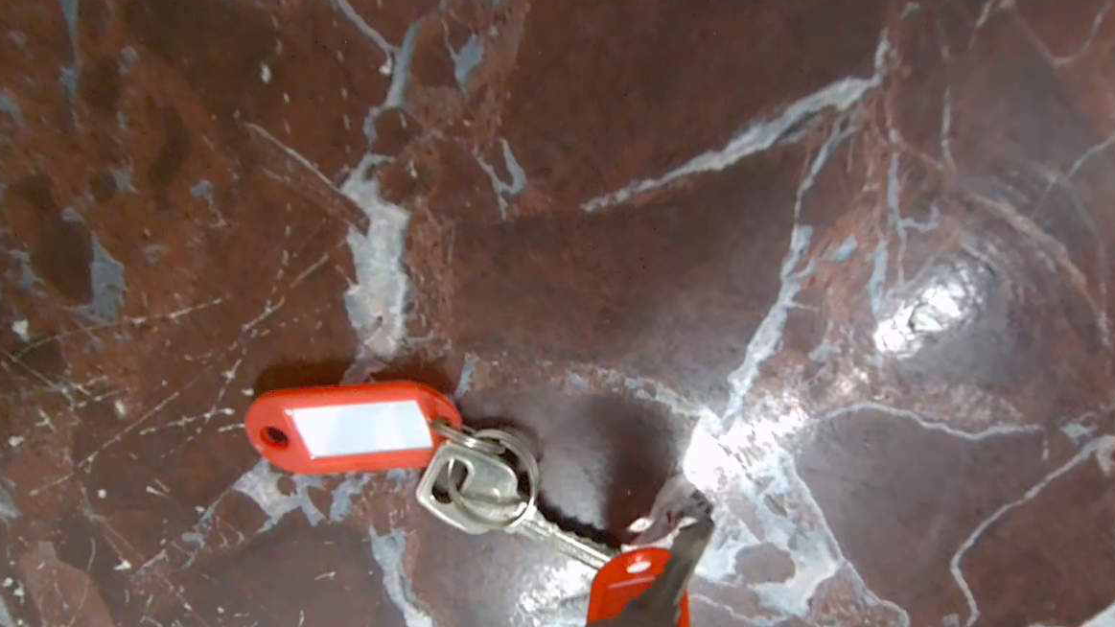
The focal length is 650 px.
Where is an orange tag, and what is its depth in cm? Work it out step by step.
Position in the image: (316, 428)
Edges: (248, 434), (461, 421)
Size in pixels = √((461 - 248)² + (434 - 421)²) = 213 px
Actual size ≈ 5.0 cm
Depth = focal length · actual size / size in pixels = 650 · 5.0 / 213 = 15.3 cm
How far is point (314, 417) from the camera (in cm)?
14.6
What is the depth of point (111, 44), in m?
0.123
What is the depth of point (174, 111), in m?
0.127
